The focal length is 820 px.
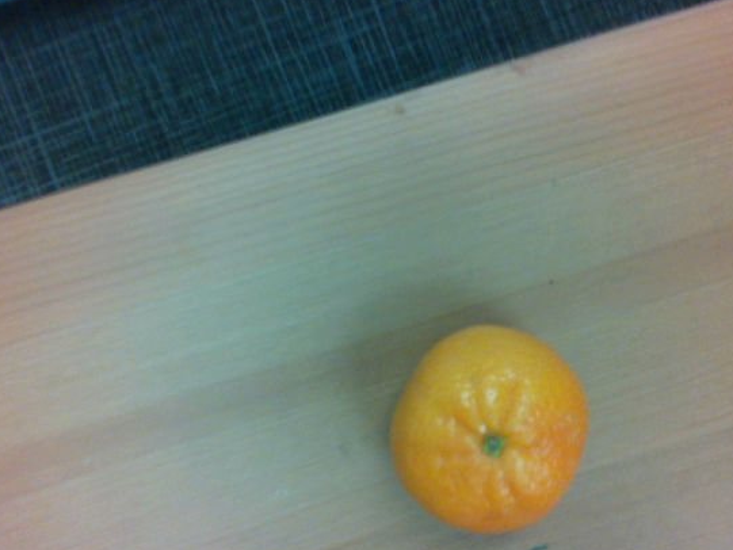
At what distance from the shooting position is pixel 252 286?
0.777 feet

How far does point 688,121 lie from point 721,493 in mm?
108

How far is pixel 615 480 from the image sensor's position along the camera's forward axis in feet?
0.777

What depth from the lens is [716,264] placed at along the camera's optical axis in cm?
24.0

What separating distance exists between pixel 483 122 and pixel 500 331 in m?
0.064

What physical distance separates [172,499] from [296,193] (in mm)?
94

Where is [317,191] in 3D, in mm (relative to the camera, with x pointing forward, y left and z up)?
(238, 14, 24)

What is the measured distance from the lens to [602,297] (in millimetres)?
239

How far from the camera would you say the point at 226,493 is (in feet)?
0.770

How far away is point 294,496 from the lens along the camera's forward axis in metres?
0.235

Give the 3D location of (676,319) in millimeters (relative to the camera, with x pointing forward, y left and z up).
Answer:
(239, -90, -13)

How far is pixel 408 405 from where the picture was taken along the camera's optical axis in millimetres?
214

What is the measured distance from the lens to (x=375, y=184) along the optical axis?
23.8 cm

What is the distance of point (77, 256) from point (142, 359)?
0.114 feet

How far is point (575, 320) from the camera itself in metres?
0.238

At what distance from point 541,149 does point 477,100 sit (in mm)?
23

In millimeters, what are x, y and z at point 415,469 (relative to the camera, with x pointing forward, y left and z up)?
(208, -12, -49)

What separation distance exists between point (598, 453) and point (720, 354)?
1.80 inches
